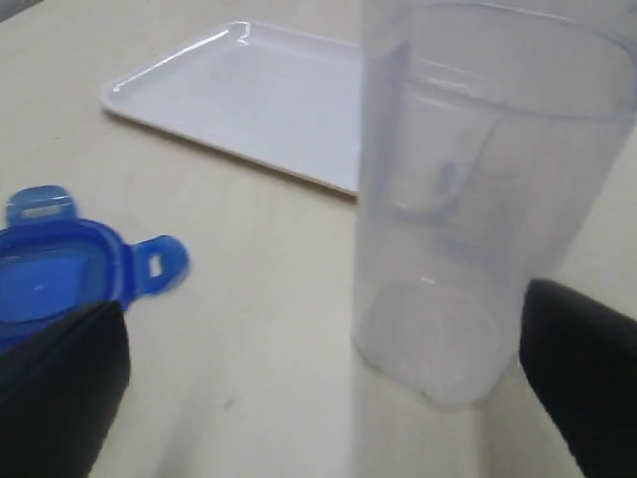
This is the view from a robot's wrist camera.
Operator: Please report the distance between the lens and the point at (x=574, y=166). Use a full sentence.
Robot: In this image, the depth of the point at (x=574, y=166) is roughly 31.1 centimetres.
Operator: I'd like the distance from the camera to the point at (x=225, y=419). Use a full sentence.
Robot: The range from the camera to the point at (x=225, y=419) is 18.2 centimetres.
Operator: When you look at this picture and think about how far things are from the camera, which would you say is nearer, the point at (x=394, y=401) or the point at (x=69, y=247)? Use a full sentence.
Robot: Looking at the point at (x=394, y=401) and the point at (x=69, y=247), the camera sits closer to the point at (x=394, y=401).
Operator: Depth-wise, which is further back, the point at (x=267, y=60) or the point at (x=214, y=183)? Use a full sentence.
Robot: From the camera's viewpoint, the farther of the point at (x=267, y=60) and the point at (x=214, y=183) is the point at (x=267, y=60).
